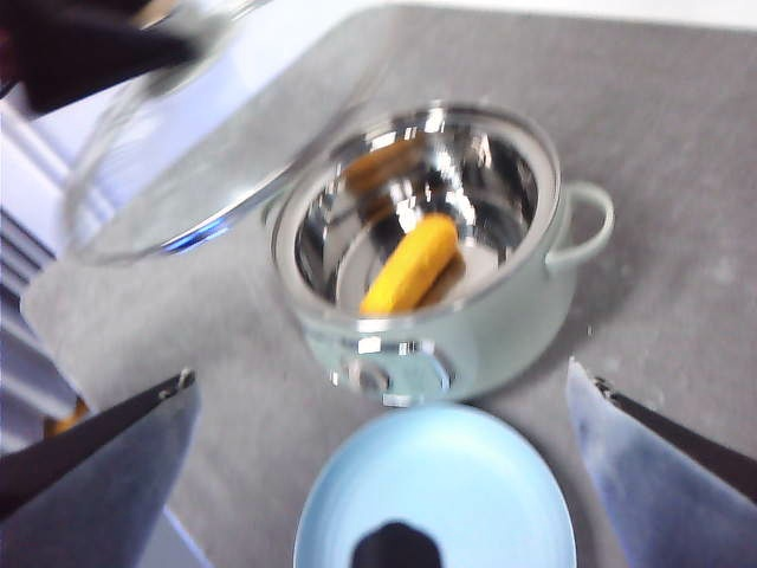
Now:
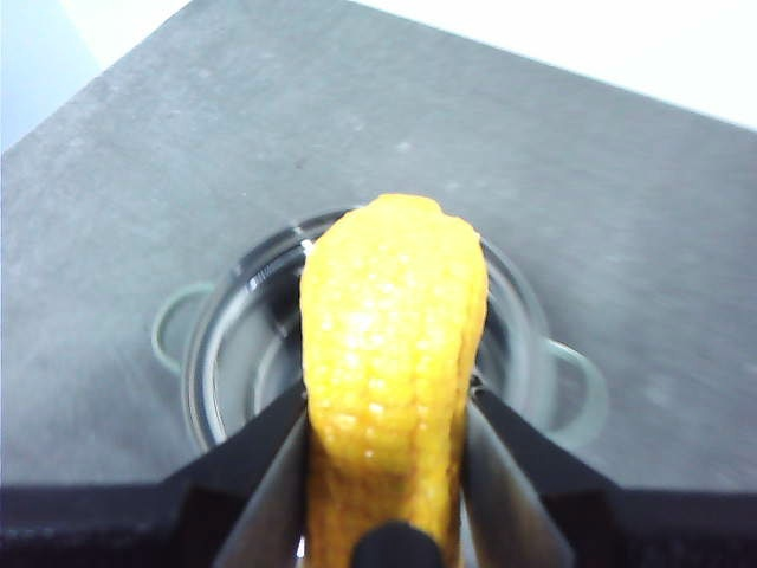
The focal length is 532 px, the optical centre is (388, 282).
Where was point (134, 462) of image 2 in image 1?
[249, 344]
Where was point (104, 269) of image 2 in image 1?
[242, 219]
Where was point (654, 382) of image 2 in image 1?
[717, 265]
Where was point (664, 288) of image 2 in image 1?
[734, 185]
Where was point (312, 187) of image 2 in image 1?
hidden
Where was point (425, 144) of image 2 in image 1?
[503, 102]
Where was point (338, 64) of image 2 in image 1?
[433, 56]
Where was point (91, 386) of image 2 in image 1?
[224, 296]
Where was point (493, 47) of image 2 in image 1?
[573, 19]
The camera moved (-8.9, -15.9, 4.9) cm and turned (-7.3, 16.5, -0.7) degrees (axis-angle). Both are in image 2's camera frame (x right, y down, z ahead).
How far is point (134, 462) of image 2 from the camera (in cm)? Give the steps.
Same point in image 1: (249, 344)
Lens distortion: small
Corrected for the turn = (249, 344) rotated by (7.3, -16.5, 0.7) degrees = (68, 276)
Disparity in y = 276 - 462 = -186 px
Pixels from centre = 276 - 282 = -6 px
Depth = (focal length * move down - pixels from centre * move ahead) / disparity = (532 * (-15.9) - (-6) * 4.9) / (-186) = (-8458.8 - (-29.4)) / (-186) = -8429.4 / (-186) = 45.3 cm
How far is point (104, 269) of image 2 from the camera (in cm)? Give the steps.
Same point in image 1: (242, 219)
Lens distortion: small
Corrected for the turn = (242, 219) rotated by (7.3, -16.5, 0.7) degrees = (52, 131)
Disparity in y = 131 - 269 = -138 px
Pixels from centre = 131 - 282 = -151 px
Depth = (focal length * move down - pixels from centre * move ahead) / disparity = (532 * (-15.9) - (-151) * 4.9) / (-138) = (-8458.8 - (-739.9)) / (-138) = -7718.9 / (-138) = 55.9 cm
